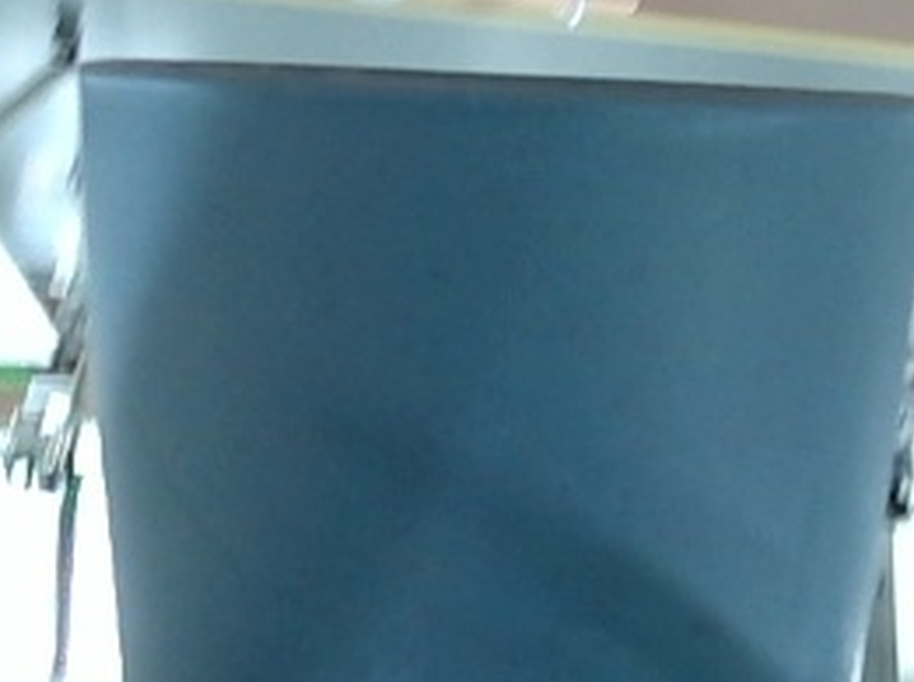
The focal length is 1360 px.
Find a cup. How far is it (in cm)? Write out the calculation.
Position in the image: (513, 536)
Edge pixels: (114, 557), (874, 572)
Size in pixels = sqrt((874 - 114)^2 + (572 - 557)^2) = 760 px
Real size ≈ 6.5 cm
Depth = focal length * real size / size in pixels = 1360 * 6.5 / 760 = 11.6 cm
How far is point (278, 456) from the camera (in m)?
0.106
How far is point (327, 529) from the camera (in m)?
0.108
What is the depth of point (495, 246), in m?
0.101
